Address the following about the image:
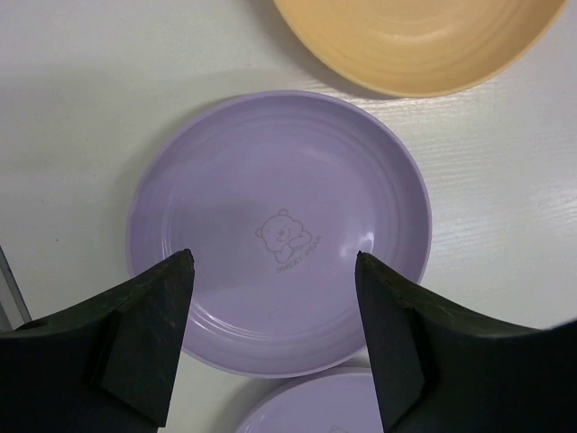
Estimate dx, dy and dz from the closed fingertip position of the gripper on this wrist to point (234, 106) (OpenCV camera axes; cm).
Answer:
(-2.6, -8.1, 5.0)

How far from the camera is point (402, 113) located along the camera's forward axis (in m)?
0.237

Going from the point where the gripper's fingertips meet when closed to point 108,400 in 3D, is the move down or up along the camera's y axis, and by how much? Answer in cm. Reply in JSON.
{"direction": "down", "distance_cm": 2.2}

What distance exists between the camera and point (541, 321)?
0.309 meters

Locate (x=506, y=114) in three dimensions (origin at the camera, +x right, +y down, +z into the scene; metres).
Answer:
(0.152, -0.073, 0.248)

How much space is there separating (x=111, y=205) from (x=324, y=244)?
14.6 cm

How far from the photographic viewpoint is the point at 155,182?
0.209 meters

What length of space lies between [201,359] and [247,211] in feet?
0.351

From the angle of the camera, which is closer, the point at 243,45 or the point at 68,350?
the point at 68,350

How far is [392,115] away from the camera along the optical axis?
0.777ft

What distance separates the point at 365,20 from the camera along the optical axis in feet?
0.695

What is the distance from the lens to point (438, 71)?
0.221 m

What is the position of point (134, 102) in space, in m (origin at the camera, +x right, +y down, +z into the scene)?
(-0.095, -0.069, 0.212)

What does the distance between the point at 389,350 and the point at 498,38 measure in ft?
0.711

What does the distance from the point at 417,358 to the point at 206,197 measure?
178 millimetres

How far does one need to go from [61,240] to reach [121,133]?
8.3cm

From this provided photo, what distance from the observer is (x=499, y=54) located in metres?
0.217

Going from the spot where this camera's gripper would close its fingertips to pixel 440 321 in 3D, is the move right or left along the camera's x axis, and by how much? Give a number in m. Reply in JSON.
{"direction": "right", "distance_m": 0.039}

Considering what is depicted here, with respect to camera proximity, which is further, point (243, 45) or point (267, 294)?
point (267, 294)

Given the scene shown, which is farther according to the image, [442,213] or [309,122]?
[442,213]

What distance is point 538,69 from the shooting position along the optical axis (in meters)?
0.241

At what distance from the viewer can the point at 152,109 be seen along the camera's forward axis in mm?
215

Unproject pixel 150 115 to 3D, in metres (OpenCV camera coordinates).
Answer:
(-0.087, -0.062, 0.216)

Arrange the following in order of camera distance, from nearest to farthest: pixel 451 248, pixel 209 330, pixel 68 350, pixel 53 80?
pixel 68 350 → pixel 53 80 → pixel 209 330 → pixel 451 248

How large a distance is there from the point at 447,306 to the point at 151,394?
0.086 m

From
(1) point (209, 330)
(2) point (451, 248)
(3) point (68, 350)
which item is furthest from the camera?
(2) point (451, 248)

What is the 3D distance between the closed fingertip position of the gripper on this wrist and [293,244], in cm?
10.2
